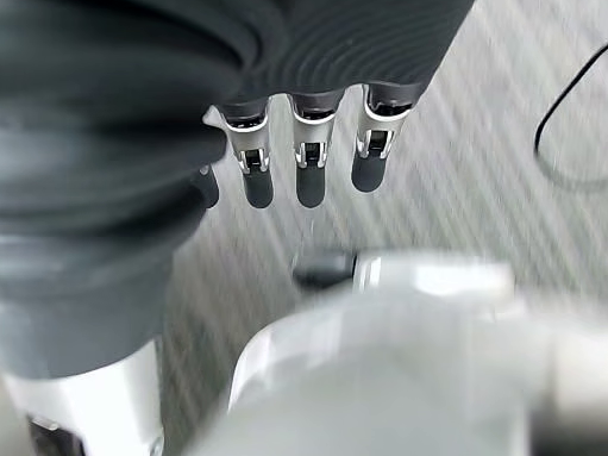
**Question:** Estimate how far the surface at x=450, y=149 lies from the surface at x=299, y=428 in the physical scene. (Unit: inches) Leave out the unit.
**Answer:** 21.5

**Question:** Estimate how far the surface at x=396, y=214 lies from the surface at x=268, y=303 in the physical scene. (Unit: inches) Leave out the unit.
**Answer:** 10.2

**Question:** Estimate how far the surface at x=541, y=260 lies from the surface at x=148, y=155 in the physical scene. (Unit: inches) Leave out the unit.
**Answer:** 27.1

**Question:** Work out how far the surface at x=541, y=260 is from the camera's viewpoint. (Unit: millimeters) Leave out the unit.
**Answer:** 616

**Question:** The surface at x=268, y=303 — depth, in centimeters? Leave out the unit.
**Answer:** 62.1

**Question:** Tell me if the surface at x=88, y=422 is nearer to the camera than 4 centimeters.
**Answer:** No.

